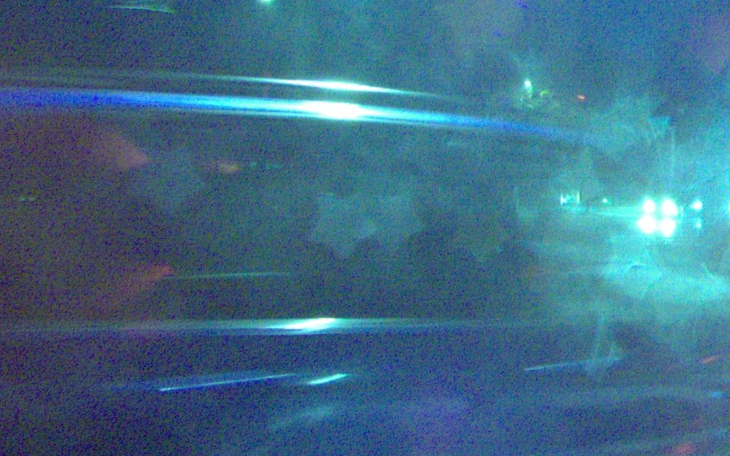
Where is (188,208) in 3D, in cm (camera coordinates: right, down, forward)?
(-36, -4, 178)

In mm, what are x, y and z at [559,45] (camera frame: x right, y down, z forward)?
(1374, -1237, 5515)

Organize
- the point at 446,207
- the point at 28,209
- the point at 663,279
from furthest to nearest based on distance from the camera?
the point at 663,279
the point at 446,207
the point at 28,209

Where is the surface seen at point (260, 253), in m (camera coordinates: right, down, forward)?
(-0.22, 0.05, 1.84)

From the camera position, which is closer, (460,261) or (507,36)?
(460,261)

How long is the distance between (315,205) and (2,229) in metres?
0.61

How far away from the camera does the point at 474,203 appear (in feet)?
6.79

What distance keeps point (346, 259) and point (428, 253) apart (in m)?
0.92

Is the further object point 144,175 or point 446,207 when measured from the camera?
point 446,207

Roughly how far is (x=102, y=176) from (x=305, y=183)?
1.36 feet

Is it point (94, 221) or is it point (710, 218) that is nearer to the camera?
point (94, 221)

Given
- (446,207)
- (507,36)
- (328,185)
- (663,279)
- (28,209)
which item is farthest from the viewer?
(507,36)

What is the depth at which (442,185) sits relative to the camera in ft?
7.03

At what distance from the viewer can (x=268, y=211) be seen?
6.14 ft

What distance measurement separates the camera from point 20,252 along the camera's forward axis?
172 centimetres

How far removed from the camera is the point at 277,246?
183cm

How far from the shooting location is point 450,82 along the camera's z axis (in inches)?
85.9

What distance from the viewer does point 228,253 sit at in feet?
5.92

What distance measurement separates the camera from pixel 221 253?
70.7 inches

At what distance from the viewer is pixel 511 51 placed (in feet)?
105

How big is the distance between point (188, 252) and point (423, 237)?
61 cm

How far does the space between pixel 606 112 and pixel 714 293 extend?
670mm

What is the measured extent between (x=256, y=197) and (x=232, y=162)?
94 millimetres
